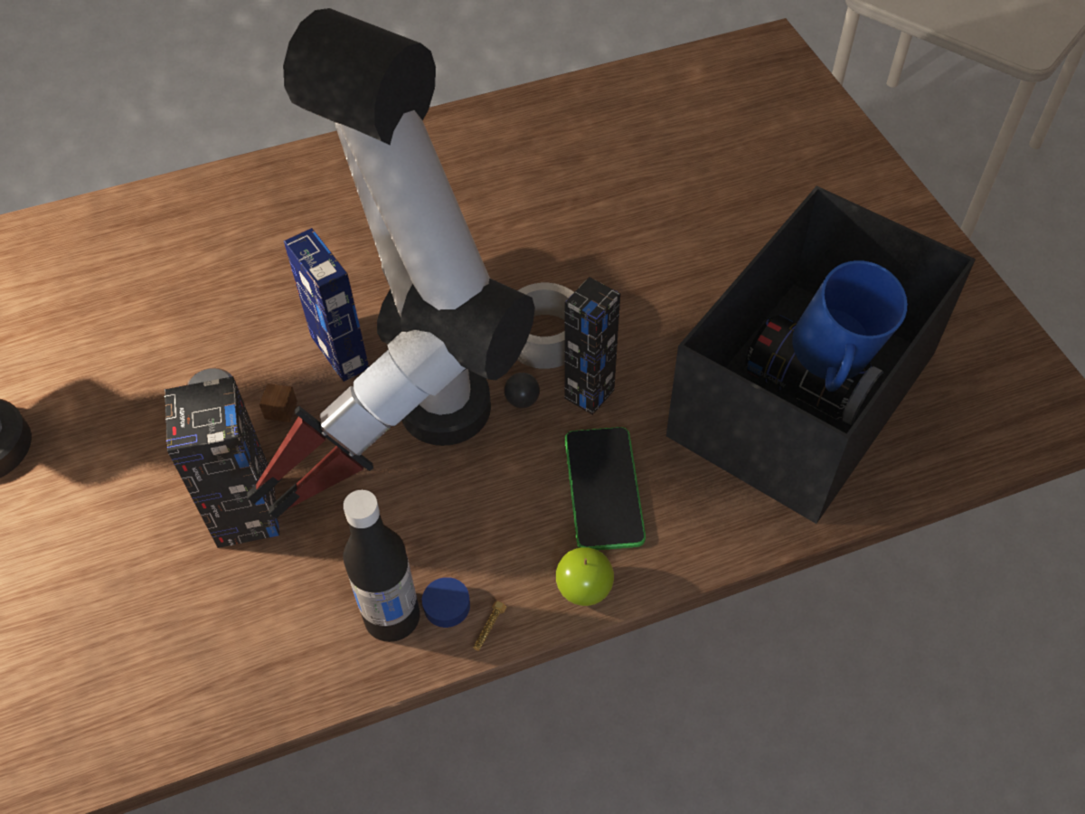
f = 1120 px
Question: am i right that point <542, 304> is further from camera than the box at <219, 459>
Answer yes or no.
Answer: yes

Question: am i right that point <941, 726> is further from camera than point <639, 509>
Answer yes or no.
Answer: yes

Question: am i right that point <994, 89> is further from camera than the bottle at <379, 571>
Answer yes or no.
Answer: yes

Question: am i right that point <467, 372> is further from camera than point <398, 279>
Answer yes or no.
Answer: yes

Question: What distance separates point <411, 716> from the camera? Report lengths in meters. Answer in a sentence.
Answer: From the look of it, point <411, 716> is 1.88 meters from the camera.

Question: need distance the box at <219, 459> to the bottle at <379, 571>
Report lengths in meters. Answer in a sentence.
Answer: The box at <219, 459> and the bottle at <379, 571> are 0.20 meters apart.

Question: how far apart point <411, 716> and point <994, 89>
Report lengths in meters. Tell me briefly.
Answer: The Euclidean distance from point <411, 716> to point <994, 89> measures 2.10 meters.

